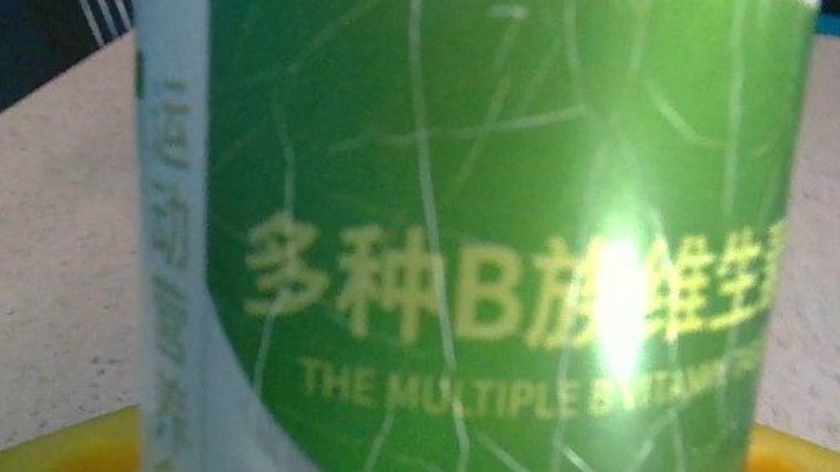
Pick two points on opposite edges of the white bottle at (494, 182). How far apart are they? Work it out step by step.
True size ≈ 5.0 cm
Endpoints: (142, 182), (786, 182)
Size in the image = 786 - 142 = 644 px
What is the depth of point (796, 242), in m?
0.368
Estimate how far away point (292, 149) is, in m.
0.043
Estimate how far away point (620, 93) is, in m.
0.042
